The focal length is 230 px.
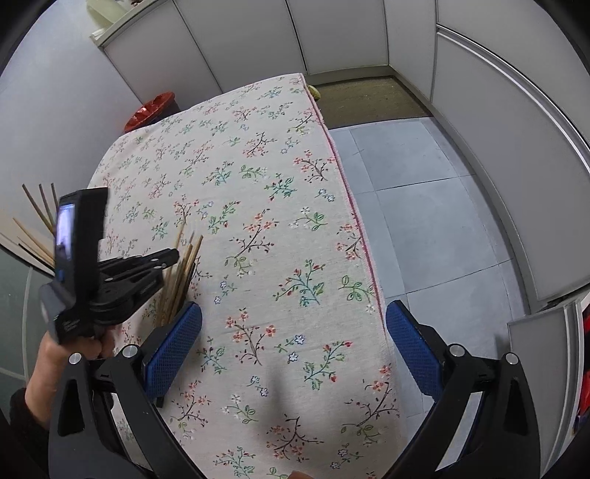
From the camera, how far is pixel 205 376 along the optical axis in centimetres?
19.7

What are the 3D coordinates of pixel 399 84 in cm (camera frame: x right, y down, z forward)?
(49.7, -73.9, 80.6)

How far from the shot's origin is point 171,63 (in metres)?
0.650

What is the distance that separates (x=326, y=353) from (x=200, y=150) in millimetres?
374

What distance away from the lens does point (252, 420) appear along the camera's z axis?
0.545 ft

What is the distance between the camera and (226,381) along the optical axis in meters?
0.190

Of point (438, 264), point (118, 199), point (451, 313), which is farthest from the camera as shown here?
point (438, 264)

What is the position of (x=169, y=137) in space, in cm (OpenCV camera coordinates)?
(-28.7, -23.6, 42.2)

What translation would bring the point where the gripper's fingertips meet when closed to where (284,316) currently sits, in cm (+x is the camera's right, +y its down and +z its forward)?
(-1.1, 3.5, 7.8)

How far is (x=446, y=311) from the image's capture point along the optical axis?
0.422 m

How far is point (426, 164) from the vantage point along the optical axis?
23.50 inches

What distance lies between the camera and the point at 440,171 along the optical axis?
0.574m

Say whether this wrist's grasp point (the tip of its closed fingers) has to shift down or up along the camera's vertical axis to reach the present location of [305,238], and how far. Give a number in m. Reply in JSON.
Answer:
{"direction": "up", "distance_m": 0.039}

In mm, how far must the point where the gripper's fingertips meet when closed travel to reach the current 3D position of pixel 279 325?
89

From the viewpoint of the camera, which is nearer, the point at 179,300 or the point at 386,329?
the point at 386,329

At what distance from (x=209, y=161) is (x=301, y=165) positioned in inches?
6.35

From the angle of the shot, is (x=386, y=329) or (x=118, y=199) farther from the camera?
(x=118, y=199)

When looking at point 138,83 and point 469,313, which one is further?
point 138,83

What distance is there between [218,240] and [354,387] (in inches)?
8.68

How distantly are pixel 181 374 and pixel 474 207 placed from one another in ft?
2.475

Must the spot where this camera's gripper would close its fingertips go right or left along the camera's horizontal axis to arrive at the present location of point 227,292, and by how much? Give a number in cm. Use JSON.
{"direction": "left", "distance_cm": 7.4}

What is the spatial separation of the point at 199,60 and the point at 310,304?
1048 millimetres

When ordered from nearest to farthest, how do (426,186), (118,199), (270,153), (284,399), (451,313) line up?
(284,399), (270,153), (118,199), (451,313), (426,186)

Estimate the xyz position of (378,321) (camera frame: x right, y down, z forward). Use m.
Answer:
(0.074, 0.071, 0.182)

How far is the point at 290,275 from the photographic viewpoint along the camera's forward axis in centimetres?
22.4

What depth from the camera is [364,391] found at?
157mm

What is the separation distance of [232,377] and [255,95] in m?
0.487
